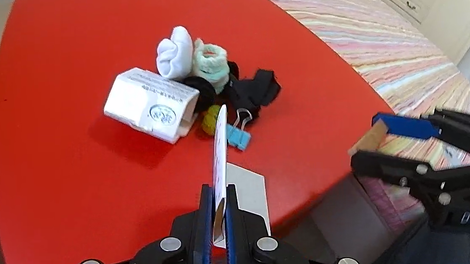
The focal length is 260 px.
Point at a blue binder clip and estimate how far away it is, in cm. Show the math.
Location: (237, 137)
Opposite edges: (237, 148), (240, 109)
Size in pixels = sqrt((240 - 237)^2 + (148 - 109)^2) = 39 px
True size ≈ 3.7 cm
Distance from the camera = focal length * true size / size in pixels = 260 * 3.7 / 39 = 24.7 cm
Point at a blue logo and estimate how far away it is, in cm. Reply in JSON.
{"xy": [163, 114], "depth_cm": 19.3}
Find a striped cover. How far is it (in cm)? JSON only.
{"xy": [408, 70], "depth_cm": 68.6}
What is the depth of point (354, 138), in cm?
28.6
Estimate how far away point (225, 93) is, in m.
0.252
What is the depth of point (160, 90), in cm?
19.6
